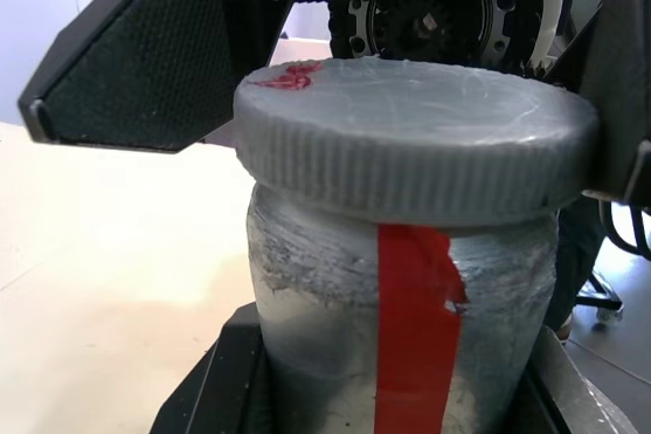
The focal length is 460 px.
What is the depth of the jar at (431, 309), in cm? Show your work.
Physical span ≈ 4.0 cm
Opposite edges: (257, 309), (545, 309)
Span in pixels = 545 − 257 = 288 px
Depth = focal length × physical span ÷ span in pixels = 460 × 4.0 ÷ 288 = 6.4 cm
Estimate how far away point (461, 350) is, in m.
0.058
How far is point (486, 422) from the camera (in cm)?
6.8
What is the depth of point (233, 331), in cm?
7.5
